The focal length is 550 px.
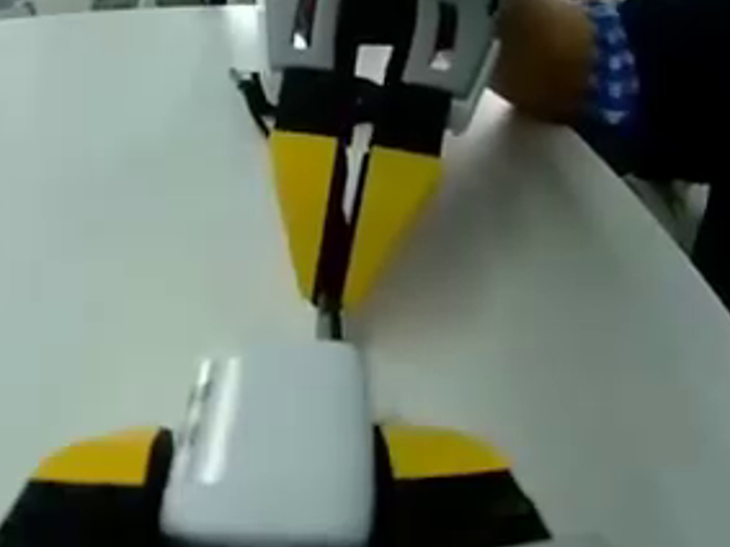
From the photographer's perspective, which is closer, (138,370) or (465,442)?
(465,442)

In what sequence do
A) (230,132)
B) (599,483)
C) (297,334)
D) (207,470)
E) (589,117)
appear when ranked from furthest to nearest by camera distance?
(589,117)
(230,132)
(297,334)
(599,483)
(207,470)

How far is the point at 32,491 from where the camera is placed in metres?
0.077

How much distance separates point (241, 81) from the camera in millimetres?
375

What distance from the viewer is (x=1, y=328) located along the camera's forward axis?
14.9cm

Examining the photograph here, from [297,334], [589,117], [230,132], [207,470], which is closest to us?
[207,470]

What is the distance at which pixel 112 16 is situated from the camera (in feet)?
2.169

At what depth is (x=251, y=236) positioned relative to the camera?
210mm

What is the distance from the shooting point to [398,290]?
189 millimetres

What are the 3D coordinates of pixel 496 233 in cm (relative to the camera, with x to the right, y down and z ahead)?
(5.5, -1.5, 22.2)

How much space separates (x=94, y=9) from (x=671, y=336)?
2938mm

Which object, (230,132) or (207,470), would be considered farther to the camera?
(230,132)

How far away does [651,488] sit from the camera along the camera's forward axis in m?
0.122

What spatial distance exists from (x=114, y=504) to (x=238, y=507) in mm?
21

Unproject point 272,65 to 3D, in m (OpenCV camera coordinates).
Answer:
(-0.029, -0.066, 0.163)

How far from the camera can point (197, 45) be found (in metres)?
0.497

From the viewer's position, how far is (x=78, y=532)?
0.230 feet

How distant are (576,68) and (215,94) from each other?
0.247 metres

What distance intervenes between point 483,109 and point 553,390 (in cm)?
24.8

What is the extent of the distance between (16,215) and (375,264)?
0.543ft

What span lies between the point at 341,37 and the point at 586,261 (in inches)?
5.07

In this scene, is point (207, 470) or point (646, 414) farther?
point (646, 414)

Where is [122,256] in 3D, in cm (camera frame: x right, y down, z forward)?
(-9.0, -0.5, 19.1)
